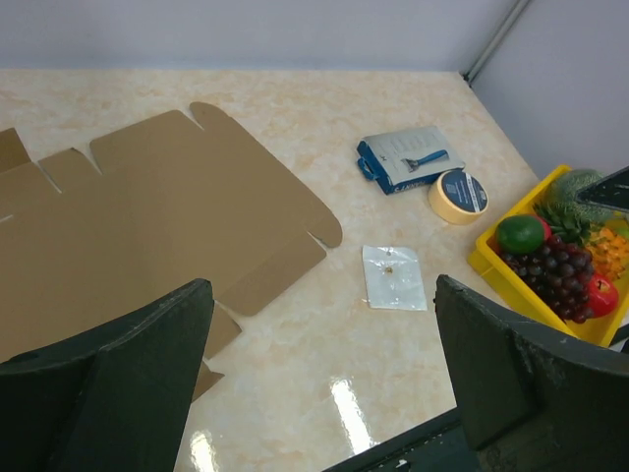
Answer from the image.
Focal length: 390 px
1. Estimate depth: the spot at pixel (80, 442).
7.0 centimetres
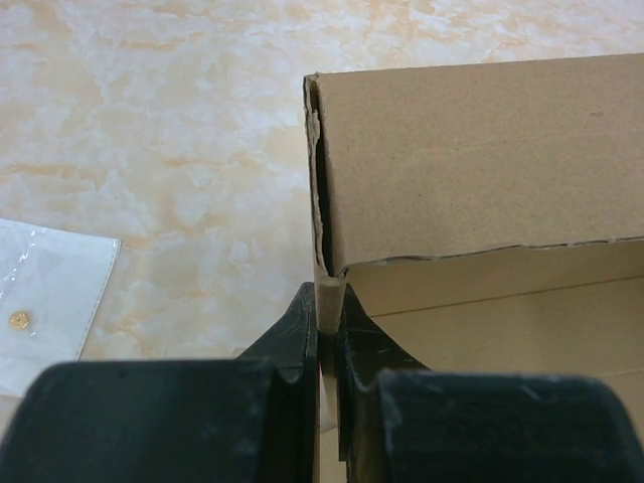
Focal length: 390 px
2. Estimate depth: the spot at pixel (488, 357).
24.9 centimetres
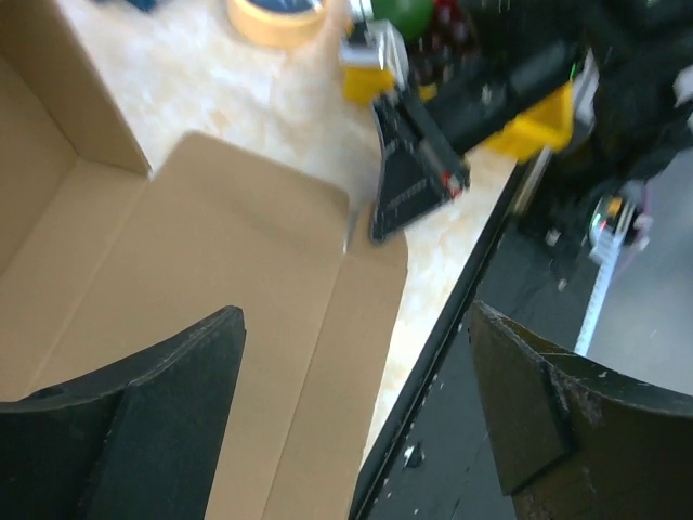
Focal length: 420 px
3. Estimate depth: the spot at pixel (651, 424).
5.6 centimetres
